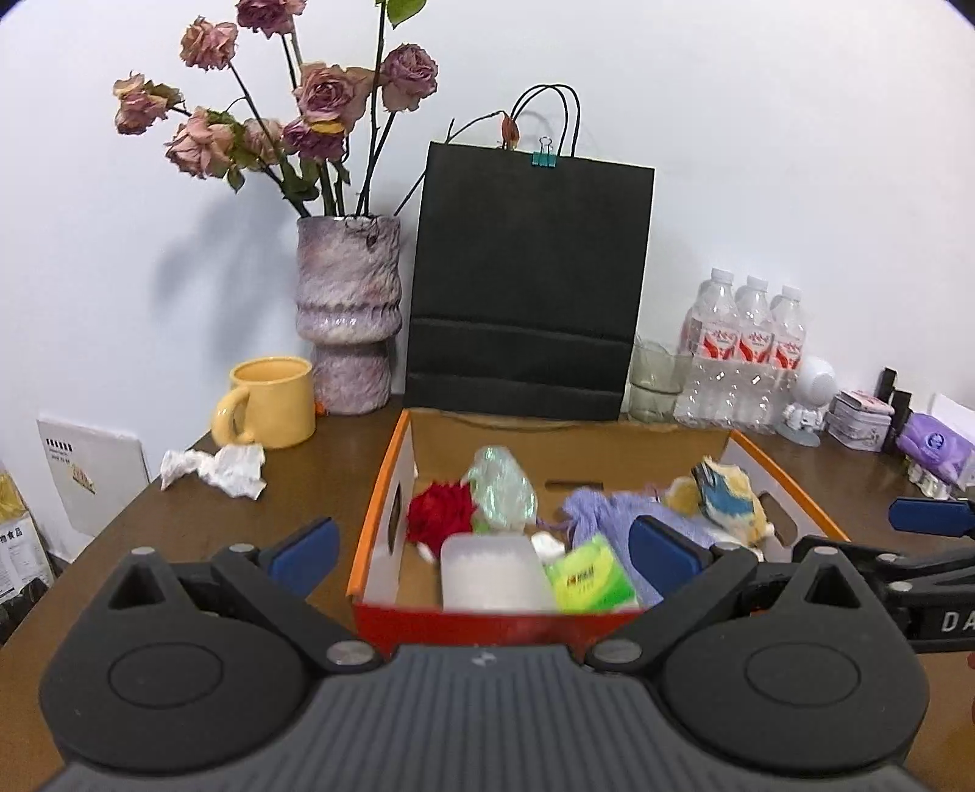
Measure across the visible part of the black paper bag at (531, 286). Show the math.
Actual size ≈ 25.2 cm
Opposite edges: (413, 273), (640, 298)
Size in the image = √((640 − 413)² + (298 − 273)²) = 228 px
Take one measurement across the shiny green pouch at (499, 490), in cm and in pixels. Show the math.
Actual size ≈ 4.7 cm
Opposite edges: (471, 498), (530, 482)
Size in the image = √((530 − 471)² + (498 − 482)²) = 61 px
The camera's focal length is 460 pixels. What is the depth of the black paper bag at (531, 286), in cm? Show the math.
Depth = focal length × actual size ÷ size in the image = 460 × 25.2 ÷ 228 = 50.8 cm
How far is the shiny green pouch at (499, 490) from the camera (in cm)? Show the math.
Depth = focal length × actual size ÷ size in the image = 460 × 4.7 ÷ 61 = 35.4 cm
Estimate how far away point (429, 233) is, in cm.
46.6
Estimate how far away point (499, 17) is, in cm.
44.8
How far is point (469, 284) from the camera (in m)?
0.487
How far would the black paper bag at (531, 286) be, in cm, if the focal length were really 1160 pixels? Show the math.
Depth = focal length × actual size ÷ size in the image = 1160 × 25.2 ÷ 228 = 128.2 cm
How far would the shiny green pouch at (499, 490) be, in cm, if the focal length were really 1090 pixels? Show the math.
Depth = focal length × actual size ÷ size in the image = 1090 × 4.7 ÷ 61 = 84.0 cm
